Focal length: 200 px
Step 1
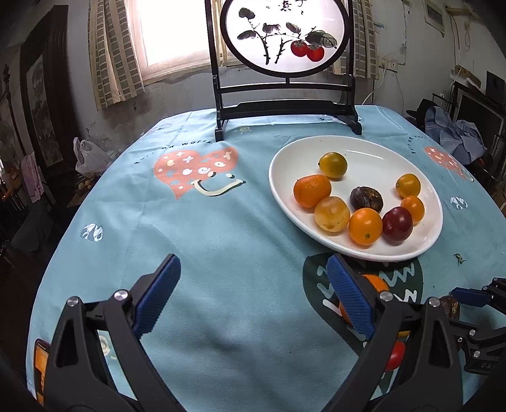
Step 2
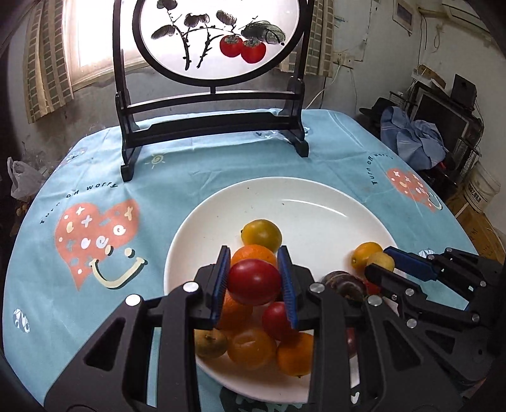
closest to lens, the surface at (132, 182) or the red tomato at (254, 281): the red tomato at (254, 281)
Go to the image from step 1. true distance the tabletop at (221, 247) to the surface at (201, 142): 27 cm
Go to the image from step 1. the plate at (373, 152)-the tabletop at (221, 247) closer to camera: the tabletop
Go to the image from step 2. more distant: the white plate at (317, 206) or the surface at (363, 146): the surface at (363, 146)
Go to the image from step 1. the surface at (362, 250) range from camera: 17 cm
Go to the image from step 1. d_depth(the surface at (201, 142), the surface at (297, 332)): 26 cm
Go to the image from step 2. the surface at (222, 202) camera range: 23 cm
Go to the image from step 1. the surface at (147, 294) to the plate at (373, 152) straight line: 37 cm
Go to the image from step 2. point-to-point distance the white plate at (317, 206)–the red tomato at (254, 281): 19 cm
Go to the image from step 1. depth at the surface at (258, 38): 34 cm
